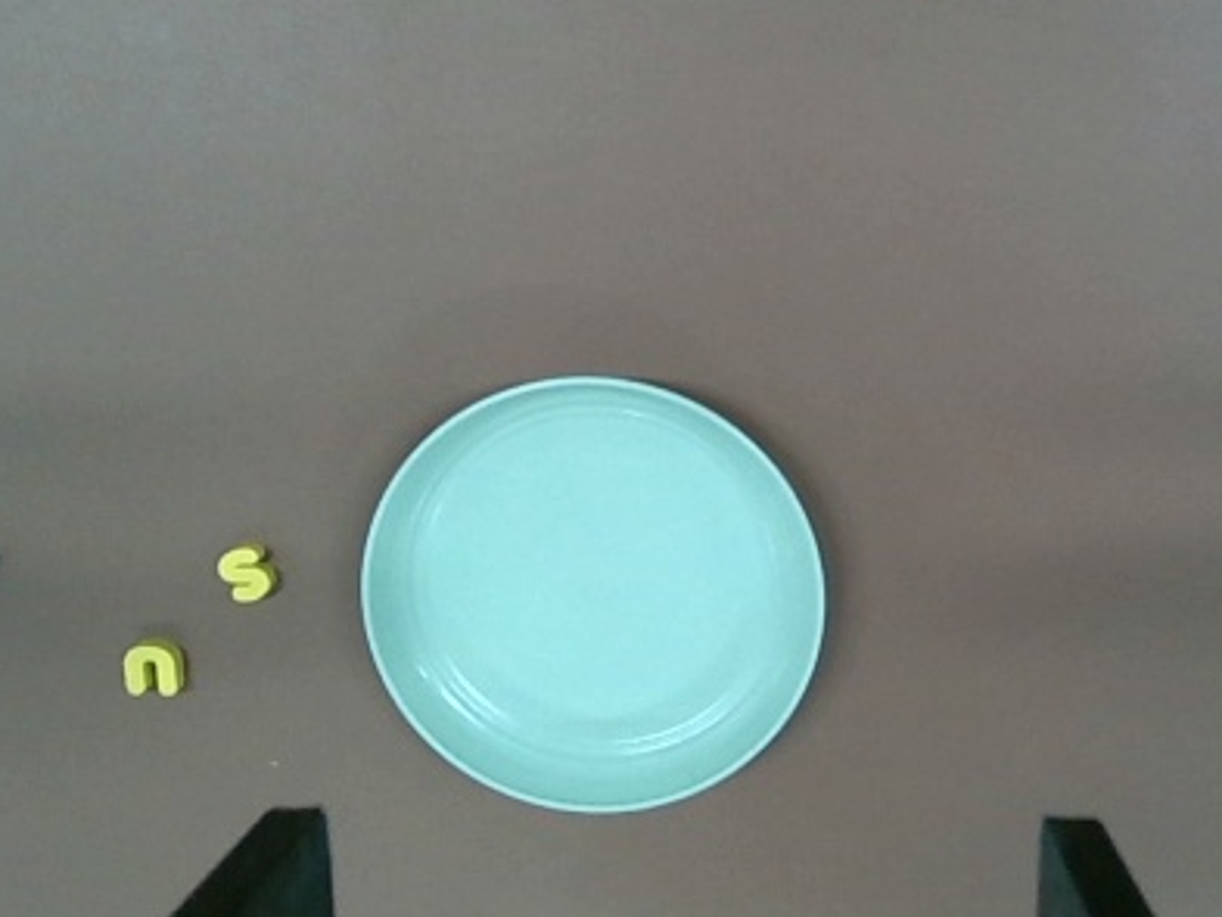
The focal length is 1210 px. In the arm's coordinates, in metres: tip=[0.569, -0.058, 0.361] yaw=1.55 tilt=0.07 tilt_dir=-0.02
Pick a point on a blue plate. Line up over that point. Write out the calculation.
Blue plate: pixel (592, 573)
Where the gripper would land: (741, 388)
Gap right in the picture ≈ -0.068 m
Gap up in the picture ≈ -0.082 m
Picture right, in the arm's axes = (cos(yaw), sin(yaw)) = (cos(1.55), sin(1.55)) = (0.021, 1.000)
Picture up, in the arm's axes = (-sin(yaw), cos(yaw)) = (-1.000, 0.021)
Move = gap right * picture right + gap up * picture up = -0.068 * (0.021, 1.000) + (-0.082) * (-1.000, 0.021) = (0.081, -0.070) m
Goal = tip + move = (0.569, -0.058) + (0.081, -0.070) = (0.650, -0.128) m
Length of the move = sqrt(0.081^2 + (-0.070)^2) = 0.107 m
Lined up before moving (within 0.02 m)? 0.107 >= 0.02, so no
